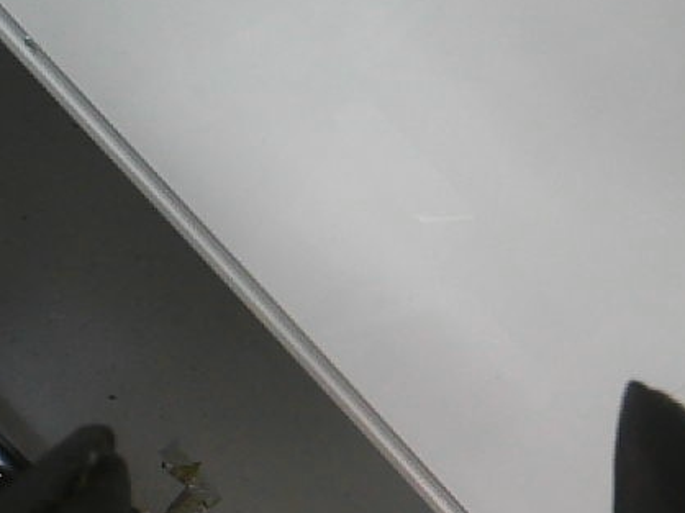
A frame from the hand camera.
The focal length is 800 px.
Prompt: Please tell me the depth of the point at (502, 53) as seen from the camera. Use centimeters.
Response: 32.0 cm

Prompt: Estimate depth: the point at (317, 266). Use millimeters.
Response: 414 mm

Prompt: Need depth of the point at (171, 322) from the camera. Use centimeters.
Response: 110.7 cm

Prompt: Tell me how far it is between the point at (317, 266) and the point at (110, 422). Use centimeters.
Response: 73.5 cm

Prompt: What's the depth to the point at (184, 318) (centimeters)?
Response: 111.2 cm

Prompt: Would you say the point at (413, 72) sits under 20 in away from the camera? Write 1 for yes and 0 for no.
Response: 1

